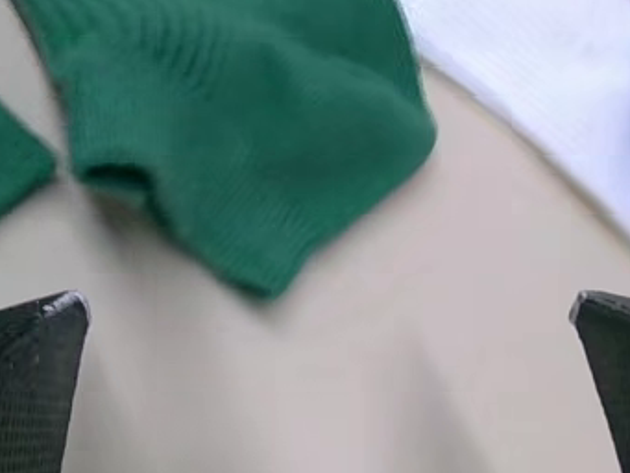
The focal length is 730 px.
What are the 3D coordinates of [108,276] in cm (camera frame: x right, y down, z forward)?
(-3.7, 0.7, 12.6)

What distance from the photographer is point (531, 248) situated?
17.3cm

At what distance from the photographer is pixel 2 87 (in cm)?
13.0

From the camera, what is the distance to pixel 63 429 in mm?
91

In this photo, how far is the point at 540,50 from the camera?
19.4 cm

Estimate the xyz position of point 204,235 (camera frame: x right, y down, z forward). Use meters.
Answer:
(-0.020, 0.000, 0.132)

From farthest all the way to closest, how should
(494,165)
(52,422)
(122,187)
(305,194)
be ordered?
(494,165) > (305,194) > (122,187) > (52,422)

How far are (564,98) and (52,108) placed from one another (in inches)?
5.09

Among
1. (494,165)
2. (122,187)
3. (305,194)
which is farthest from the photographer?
(494,165)

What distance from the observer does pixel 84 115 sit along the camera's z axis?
122 millimetres

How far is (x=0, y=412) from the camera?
7.0 cm

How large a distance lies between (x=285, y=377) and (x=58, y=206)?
0.052 metres

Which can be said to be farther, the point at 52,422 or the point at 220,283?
the point at 220,283

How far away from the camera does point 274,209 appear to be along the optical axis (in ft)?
0.462

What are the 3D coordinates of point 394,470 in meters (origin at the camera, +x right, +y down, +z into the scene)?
(0.015, 0.044, 0.137)

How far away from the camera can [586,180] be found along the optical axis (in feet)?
0.614

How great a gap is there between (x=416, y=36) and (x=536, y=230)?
0.056 m

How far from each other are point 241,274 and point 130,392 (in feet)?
0.097

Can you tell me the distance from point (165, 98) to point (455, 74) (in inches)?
3.28

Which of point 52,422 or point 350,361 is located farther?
point 350,361

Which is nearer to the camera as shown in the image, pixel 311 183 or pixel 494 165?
pixel 311 183

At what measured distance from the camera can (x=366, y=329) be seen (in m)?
0.145
